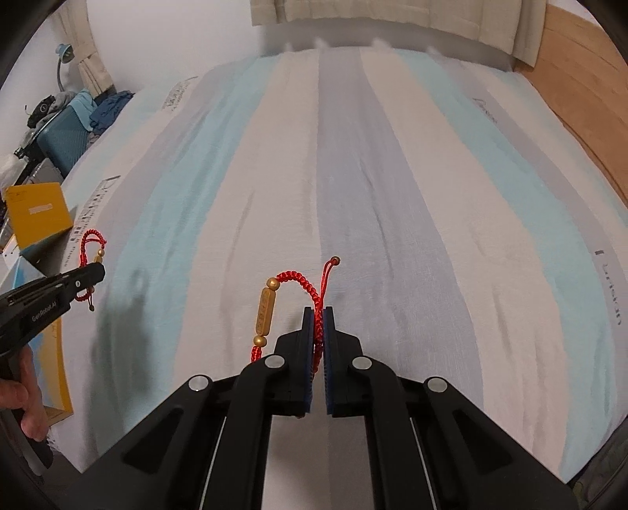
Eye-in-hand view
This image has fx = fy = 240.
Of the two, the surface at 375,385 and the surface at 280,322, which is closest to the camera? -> surface at 375,385
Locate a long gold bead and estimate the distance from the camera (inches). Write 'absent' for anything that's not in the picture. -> 266,312, 6 inches
